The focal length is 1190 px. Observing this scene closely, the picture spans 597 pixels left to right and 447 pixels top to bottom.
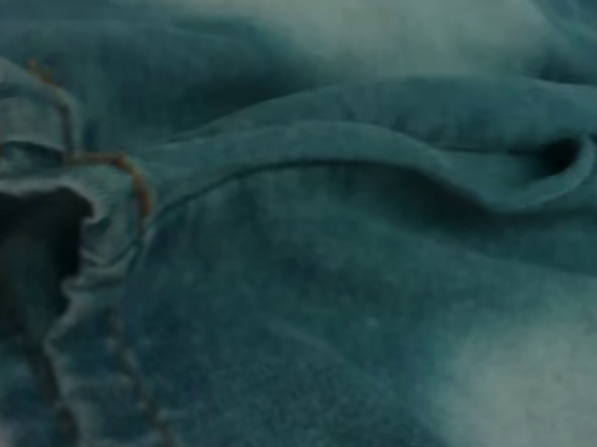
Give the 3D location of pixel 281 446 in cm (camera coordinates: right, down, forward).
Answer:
(-0.3, 4.5, 24.0)

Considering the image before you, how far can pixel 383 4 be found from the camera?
383 mm

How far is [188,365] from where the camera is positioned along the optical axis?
0.792 feet

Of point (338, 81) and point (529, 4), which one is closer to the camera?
point (338, 81)

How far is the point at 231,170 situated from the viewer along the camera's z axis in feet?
0.860

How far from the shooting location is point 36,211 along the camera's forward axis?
0.234 metres

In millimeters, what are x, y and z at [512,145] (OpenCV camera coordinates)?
(67, -24, 369)

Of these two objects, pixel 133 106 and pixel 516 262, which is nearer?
pixel 133 106

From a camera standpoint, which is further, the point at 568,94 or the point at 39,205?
the point at 568,94

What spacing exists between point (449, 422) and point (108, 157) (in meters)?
0.106

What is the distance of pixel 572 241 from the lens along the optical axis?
14.69 inches

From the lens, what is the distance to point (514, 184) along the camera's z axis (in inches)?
14.08

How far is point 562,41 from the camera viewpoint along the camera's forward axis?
1.456 feet

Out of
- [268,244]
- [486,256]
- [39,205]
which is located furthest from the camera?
[486,256]

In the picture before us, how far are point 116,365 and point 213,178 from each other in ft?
0.159

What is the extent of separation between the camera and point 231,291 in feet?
0.854

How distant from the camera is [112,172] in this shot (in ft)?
0.767

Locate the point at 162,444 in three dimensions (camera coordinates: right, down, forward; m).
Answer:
(-0.026, 0.042, 0.227)

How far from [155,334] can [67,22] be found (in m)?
0.090

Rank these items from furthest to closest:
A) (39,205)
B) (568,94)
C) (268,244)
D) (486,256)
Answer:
1. (568,94)
2. (486,256)
3. (268,244)
4. (39,205)

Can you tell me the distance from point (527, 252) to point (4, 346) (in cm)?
17.8
